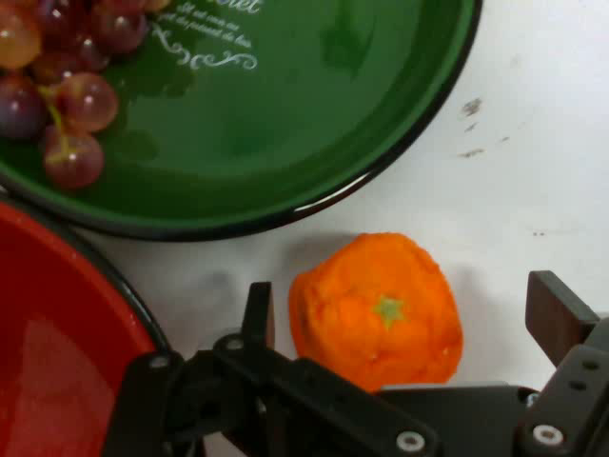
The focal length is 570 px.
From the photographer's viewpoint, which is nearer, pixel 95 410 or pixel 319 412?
pixel 319 412

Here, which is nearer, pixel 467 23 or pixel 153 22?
pixel 467 23

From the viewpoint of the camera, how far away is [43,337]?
21.3cm

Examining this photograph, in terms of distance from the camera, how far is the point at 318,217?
229 mm

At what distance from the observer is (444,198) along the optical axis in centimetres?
23.2

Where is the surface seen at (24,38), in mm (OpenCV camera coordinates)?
(-93, -63, 193)

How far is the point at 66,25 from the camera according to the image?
206mm

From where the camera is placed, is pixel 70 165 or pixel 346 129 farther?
pixel 346 129

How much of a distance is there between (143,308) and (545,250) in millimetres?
153

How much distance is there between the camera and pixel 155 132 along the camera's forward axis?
231 mm

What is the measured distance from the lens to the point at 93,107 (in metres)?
0.199

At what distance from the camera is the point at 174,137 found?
0.758 ft

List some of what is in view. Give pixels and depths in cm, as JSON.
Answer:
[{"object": "orange", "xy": [375, 309], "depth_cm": 17.5}]

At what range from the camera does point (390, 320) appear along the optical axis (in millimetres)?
175

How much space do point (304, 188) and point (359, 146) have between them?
0.028m

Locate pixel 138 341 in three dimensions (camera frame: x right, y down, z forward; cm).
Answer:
(-5.3, 3.6, 18.3)

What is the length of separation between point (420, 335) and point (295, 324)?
0.043m

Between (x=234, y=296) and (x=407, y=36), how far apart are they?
4.97 inches
